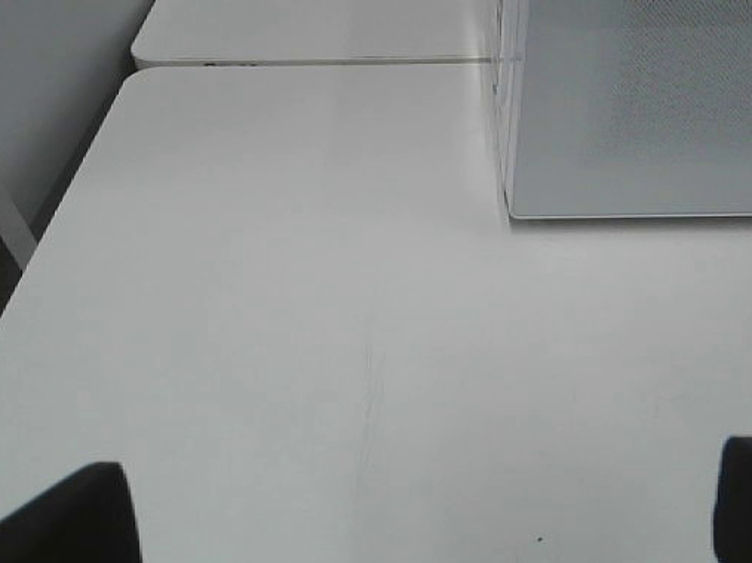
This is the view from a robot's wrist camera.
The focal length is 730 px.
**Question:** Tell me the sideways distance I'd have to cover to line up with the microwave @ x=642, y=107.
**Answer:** Roughly 136 mm to the right for the microwave @ x=642, y=107.

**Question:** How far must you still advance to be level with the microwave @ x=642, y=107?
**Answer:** Estimated 367 mm.

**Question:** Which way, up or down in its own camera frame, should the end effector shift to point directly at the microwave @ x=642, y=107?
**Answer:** Camera frame says up.

